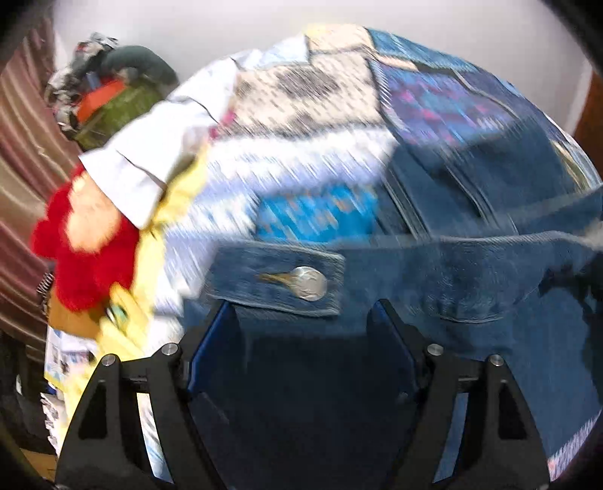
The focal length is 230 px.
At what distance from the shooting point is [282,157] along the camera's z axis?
0.244 meters

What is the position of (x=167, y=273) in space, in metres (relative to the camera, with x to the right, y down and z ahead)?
(-0.116, 0.027, 0.174)

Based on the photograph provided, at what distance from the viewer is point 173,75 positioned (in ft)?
3.098

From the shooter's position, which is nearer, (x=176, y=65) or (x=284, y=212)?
(x=284, y=212)

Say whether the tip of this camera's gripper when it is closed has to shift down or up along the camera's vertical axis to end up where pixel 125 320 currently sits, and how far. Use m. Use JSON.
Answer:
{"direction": "down", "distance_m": 0.037}

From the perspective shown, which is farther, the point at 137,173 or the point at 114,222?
the point at 137,173

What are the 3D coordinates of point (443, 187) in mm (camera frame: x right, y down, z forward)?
(104, -41, 144)

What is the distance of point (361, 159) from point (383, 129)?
78 mm

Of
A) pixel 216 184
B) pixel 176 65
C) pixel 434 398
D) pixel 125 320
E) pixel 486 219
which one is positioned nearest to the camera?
pixel 434 398

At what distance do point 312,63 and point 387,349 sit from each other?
1.467 ft

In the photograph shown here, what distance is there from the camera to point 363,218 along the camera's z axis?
0.182m

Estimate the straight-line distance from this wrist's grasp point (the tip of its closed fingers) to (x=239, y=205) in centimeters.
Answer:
10.9

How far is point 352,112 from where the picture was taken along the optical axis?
282mm

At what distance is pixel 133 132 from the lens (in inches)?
11.79

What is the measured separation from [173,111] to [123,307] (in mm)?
364

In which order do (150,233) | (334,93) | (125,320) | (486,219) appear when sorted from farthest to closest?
(334,93)
(150,233)
(125,320)
(486,219)

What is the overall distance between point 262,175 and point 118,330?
211 millimetres

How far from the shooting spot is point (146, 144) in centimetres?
29.3

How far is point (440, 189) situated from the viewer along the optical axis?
0.471ft

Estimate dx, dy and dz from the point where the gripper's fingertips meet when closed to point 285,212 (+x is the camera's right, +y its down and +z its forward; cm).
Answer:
(-1.4, -6.1, 6.3)

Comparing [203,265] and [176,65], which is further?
[176,65]

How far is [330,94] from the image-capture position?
0.977ft

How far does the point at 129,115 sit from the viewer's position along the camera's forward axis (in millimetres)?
826

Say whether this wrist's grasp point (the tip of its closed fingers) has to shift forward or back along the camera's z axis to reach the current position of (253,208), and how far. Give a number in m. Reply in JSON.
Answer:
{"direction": "forward", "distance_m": 0.064}

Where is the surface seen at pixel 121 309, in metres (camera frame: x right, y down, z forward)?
(-0.177, 0.065, 0.169)

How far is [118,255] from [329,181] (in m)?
0.286

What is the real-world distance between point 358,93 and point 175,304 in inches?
14.29
